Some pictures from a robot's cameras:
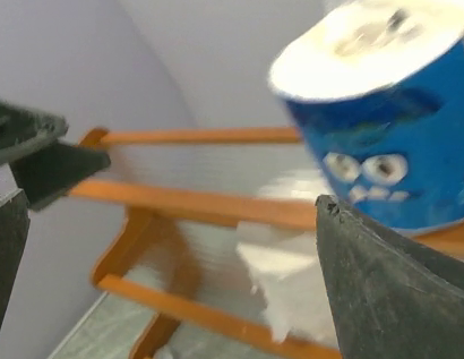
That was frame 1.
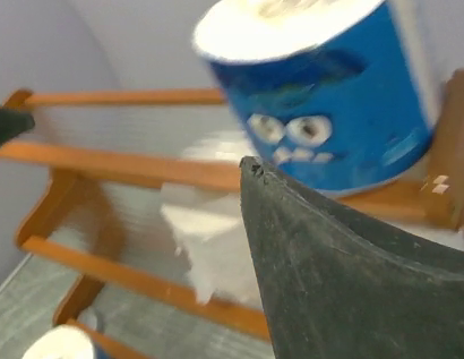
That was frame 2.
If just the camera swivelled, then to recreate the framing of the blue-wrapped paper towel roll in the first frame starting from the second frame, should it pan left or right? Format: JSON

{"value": "left"}

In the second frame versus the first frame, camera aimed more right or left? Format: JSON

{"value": "right"}

